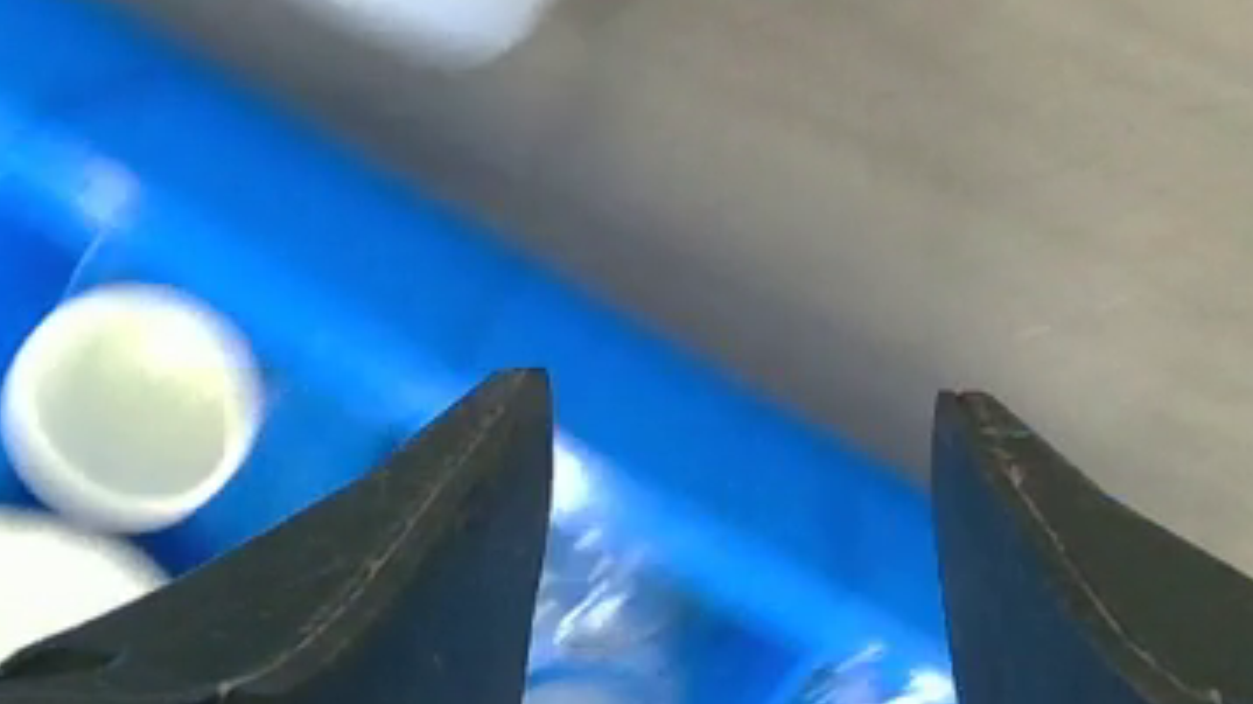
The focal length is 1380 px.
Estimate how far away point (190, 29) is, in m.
0.28
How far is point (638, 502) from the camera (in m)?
0.21
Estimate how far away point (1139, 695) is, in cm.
7.0
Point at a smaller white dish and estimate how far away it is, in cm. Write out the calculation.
Position in the image: (131, 394)
Endpoints: (34, 335), (227, 480)
Apparent size = √((227 − 34)² + (480 − 335)²) = 241 px
Real size ≈ 4.4 cm
Distance = focal length × real size ÷ apparent size = 1380 × 4.4 ÷ 241 = 25.2 cm
